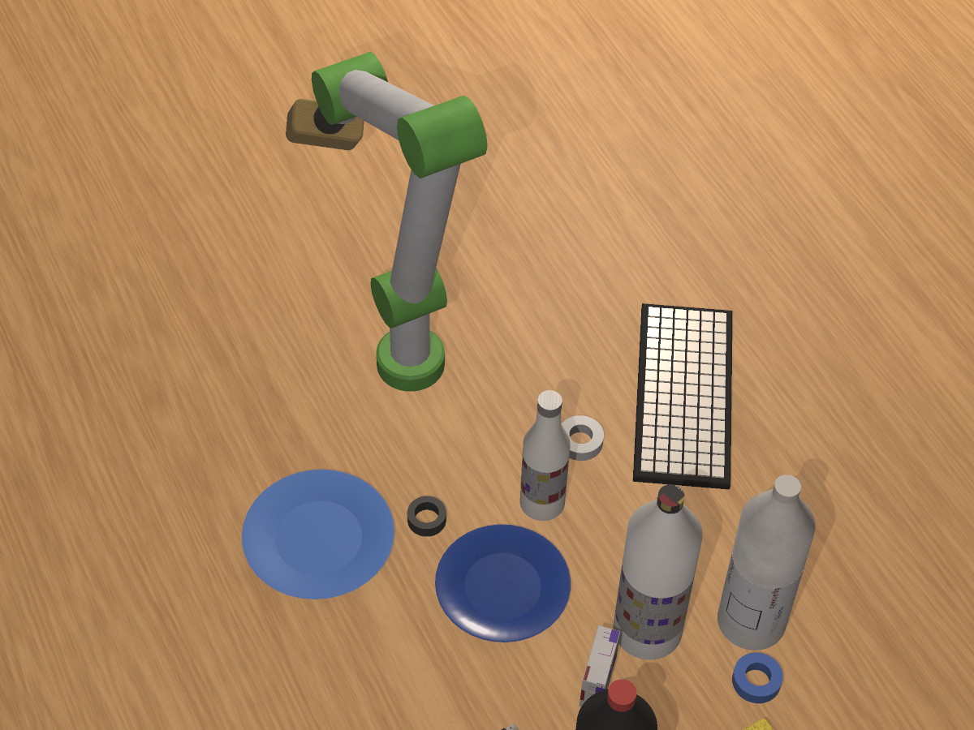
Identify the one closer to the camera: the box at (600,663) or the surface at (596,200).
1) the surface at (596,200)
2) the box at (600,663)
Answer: 2
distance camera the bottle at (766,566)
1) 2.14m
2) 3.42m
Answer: 1
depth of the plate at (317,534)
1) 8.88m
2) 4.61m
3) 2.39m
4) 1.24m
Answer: 3
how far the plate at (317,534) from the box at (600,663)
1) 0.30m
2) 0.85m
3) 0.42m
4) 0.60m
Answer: 3
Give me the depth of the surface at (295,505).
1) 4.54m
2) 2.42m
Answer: 2
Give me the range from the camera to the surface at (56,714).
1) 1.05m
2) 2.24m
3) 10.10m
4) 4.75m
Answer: 2
